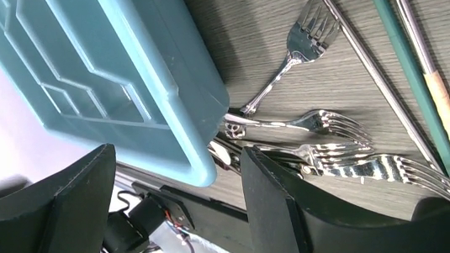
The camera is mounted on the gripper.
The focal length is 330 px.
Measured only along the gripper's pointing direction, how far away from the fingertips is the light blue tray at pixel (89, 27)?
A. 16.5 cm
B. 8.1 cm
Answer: A
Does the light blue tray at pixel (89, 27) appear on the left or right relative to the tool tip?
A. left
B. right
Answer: A
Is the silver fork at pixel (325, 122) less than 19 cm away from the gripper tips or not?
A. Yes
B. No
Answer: A
